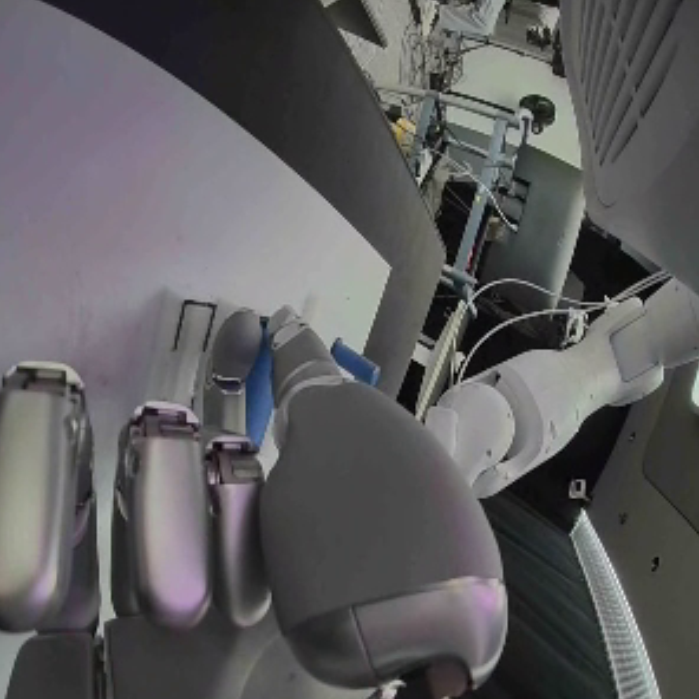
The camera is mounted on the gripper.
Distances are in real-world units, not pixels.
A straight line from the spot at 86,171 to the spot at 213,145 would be 5.3 cm long.
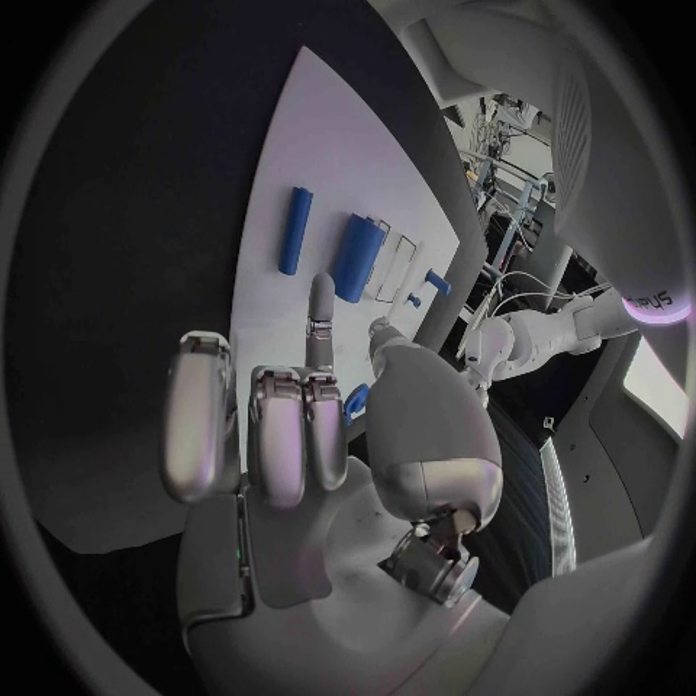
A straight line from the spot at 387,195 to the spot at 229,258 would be 15.2 cm long.
